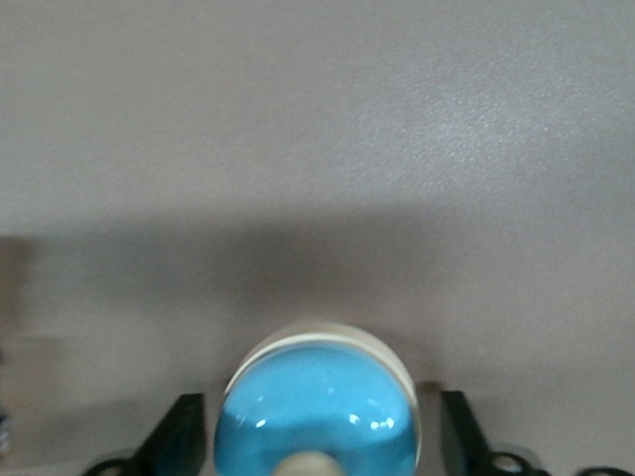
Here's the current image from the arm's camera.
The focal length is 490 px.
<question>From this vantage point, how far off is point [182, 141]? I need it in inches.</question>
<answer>6.1 inches</answer>
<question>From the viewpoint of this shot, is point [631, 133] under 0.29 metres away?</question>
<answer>yep</answer>
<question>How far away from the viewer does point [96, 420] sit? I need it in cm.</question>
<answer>16.7 centimetres</answer>
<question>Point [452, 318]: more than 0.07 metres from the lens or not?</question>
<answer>yep</answer>
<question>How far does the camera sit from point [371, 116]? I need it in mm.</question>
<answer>149 millimetres</answer>
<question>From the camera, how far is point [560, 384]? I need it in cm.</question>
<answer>15.2 centimetres</answer>
